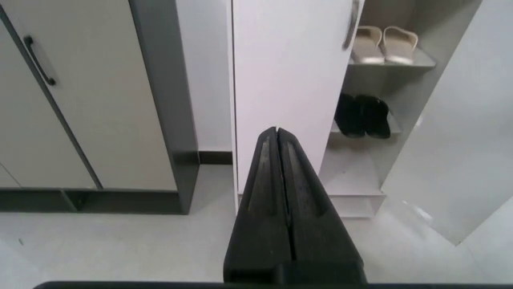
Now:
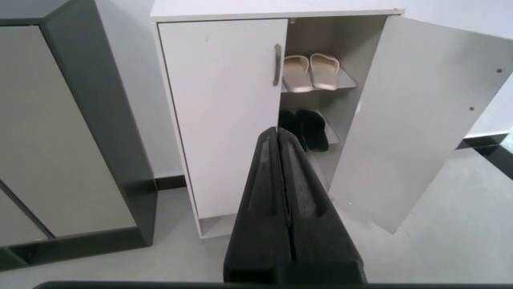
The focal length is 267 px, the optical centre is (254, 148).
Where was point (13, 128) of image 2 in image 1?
[82, 67]
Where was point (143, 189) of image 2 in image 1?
[187, 160]
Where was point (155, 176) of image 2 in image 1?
[199, 148]
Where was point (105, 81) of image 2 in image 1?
[169, 37]
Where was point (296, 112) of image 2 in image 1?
[356, 97]
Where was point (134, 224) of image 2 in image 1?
[176, 189]
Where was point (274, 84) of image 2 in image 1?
[344, 48]
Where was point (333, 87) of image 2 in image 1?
[410, 62]
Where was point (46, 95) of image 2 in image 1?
[115, 35]
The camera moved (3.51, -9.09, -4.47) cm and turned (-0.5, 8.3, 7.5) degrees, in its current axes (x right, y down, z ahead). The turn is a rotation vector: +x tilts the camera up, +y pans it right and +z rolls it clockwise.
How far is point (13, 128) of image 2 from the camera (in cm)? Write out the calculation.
Same point in image 1: (82, 67)
Lens distortion: small
Corrected for the turn = (82, 67) rotated by (0.5, -8.3, -7.5) degrees = (10, 83)
Shift in y = 83 - 128 = -45 px
Pixels from centre = 83 - 148 = -65 px
Depth = (focal length × move down - pixels from centre × move ahead) / shift = (267 × (-9.09) - (-65) × (-4.47)) / (-45) = (-2427.03 - 290.55) / (-45) = -2717.58 / (-45) = 60.4 cm
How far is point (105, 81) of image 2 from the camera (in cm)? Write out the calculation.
Same point in image 1: (169, 37)
Lens distortion: small
Corrected for the turn = (169, 37) rotated by (0.5, -8.3, -7.5) degrees = (108, 43)
Shift in y = 43 - 81 = -38 px
Pixels from centre = 43 - 148 = -105 px
Depth = (focal length × move down - pixels from centre × move ahead) / shift = (267 × (-9.09) - (-105) × (-4.47)) / (-38) = (-2427.03 - 469.35) / (-38) = -2896.38 / (-38) = 76.2 cm
